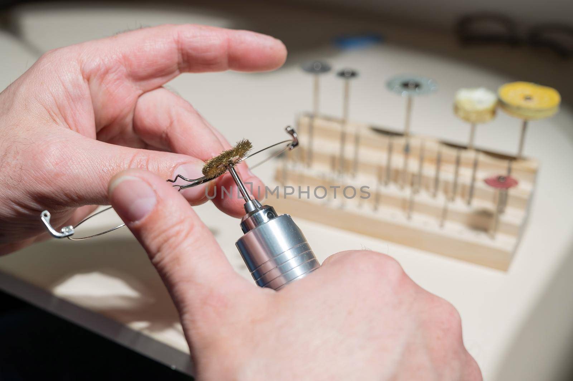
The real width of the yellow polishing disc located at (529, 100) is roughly 2 centimeters.
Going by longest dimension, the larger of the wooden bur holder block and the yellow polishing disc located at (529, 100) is the wooden bur holder block.
